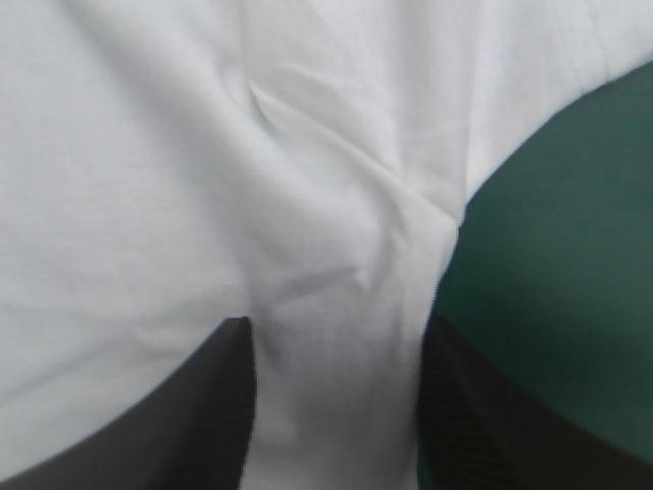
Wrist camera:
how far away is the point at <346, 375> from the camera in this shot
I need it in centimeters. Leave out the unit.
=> 13.8
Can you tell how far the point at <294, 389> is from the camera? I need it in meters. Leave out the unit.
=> 0.142
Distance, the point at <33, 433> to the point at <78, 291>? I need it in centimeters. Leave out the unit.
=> 4.8
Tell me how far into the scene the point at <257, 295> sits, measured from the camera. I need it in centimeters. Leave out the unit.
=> 14.2
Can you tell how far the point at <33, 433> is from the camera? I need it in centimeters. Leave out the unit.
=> 15.7
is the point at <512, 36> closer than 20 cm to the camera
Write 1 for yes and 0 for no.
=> 1
